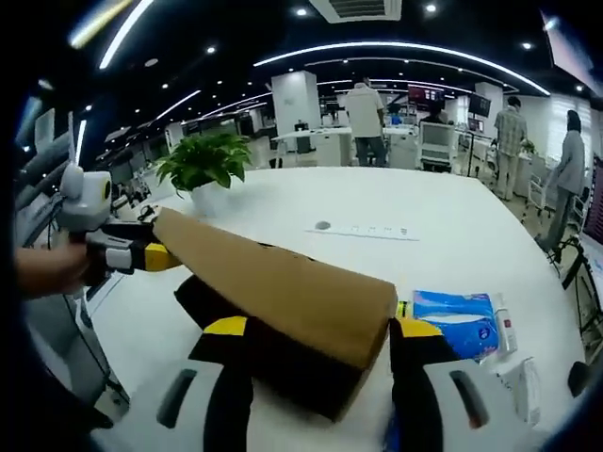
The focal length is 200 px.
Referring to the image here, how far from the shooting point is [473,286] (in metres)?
0.289

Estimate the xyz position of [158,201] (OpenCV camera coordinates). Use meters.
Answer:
(-1.093, -0.201, 1.037)

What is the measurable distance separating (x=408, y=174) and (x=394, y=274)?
664 millimetres

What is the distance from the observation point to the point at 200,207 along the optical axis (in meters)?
0.657

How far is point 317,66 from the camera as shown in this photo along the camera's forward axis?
412.4 cm

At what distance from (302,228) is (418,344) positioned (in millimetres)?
473

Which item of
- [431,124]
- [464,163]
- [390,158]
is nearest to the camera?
[431,124]

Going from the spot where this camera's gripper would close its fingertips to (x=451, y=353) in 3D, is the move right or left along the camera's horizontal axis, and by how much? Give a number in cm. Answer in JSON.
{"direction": "right", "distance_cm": 5.0}

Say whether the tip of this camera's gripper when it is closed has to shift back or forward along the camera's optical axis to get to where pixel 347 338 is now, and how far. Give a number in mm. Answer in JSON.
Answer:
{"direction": "back", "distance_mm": 53}

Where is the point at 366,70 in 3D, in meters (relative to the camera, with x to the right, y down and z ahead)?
(1.511, -4.874, 4.442)

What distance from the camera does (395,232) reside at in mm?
474

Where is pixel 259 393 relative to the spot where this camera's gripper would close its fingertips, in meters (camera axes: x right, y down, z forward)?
(-0.090, 0.166, 0.065)

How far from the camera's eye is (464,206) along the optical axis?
55.2 centimetres

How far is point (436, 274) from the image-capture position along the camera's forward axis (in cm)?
33.8

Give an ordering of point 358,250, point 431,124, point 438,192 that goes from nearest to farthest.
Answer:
point 358,250
point 438,192
point 431,124

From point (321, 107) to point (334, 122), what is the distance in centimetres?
95.5

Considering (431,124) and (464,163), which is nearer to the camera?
(431,124)

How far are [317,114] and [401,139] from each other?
3593mm

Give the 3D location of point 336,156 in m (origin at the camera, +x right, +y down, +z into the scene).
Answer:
(0.313, -1.174, 3.016)

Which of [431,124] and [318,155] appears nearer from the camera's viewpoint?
[431,124]

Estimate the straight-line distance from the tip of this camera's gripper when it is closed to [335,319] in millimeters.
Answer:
50

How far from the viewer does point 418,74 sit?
13.290ft

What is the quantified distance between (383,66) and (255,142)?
458.6 cm

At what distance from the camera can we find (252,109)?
5.357 m

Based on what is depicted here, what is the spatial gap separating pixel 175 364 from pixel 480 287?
1.902ft

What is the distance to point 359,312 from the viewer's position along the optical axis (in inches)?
3.23
